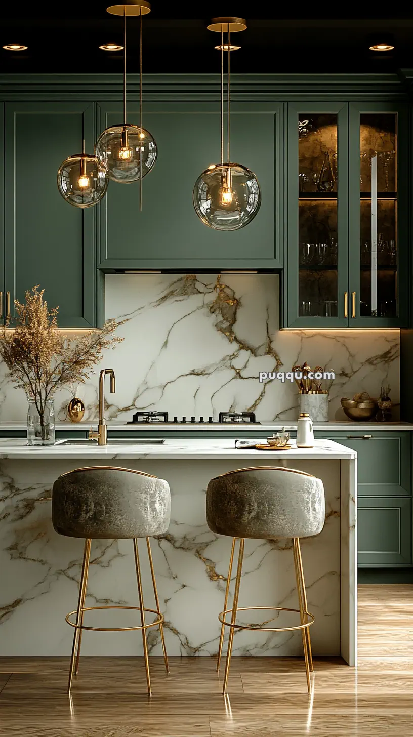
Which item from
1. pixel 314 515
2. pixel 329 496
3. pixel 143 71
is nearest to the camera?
pixel 314 515

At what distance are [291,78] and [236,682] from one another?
11.1 feet

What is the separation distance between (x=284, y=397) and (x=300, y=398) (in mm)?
155

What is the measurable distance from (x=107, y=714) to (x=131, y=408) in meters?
2.49

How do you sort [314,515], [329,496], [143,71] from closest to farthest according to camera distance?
[314,515] < [329,496] < [143,71]

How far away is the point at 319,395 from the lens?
4.72m

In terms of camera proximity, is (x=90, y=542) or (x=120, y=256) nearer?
(x=90, y=542)

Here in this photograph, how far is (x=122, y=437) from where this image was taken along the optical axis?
431 centimetres

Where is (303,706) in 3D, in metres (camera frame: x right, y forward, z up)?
(0.35, 2.64, -1.20)

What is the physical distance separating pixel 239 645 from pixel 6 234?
278 centimetres

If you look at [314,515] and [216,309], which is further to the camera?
[216,309]

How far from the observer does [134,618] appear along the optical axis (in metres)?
3.11

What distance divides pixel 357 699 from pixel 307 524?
0.67 m

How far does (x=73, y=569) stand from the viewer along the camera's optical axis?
311 centimetres

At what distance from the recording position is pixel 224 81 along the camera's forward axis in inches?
176

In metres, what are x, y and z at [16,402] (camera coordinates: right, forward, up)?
(-1.24, 4.84, -0.22)

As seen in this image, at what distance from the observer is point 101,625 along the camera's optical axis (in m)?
3.10

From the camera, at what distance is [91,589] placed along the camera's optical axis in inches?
122

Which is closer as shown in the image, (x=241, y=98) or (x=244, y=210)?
(x=244, y=210)

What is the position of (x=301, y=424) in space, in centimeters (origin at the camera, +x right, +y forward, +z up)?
(40, 315, -24)

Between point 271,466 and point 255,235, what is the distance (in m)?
1.92

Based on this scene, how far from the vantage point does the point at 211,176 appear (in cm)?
275

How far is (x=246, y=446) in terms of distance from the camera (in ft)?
10.4
